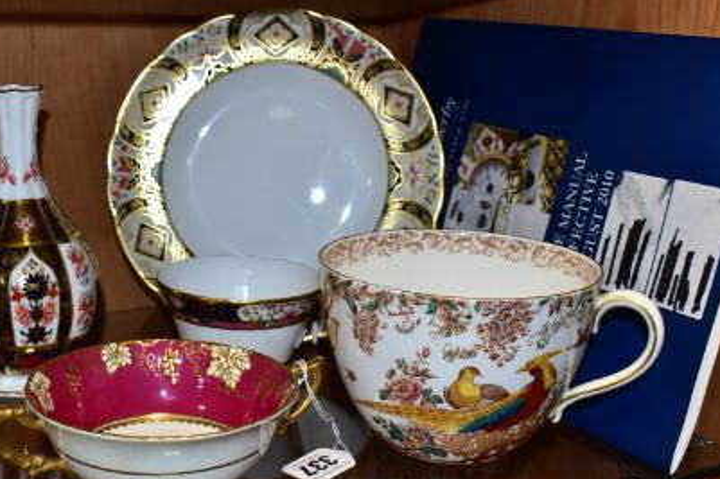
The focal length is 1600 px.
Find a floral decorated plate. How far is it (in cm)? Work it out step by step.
Position in the image: (270, 144)
Opposite edges: (112, 169), (431, 115)
Span in the image = sqrt((431 - 112)^2 + (169 - 115)^2) = 324 px
Actual span: about 20.4 cm
Distance = focal length * actual span / span in the image = 1600 * 20.4 / 324 = 100.7 cm
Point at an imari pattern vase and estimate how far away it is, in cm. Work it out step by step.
Position in the image: (17, 264)
Opposite edges: (13, 397), (20, 88)
Span in the image = sqrt((20 - 13)^2 + (397 - 88)^2) = 309 px
Actual span: about 17.4 cm
Distance = focal length * actual span / span in the image = 1600 * 17.4 / 309 = 90.1 cm
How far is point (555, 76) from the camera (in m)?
0.938
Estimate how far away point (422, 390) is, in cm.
81.3
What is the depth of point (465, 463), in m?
0.844
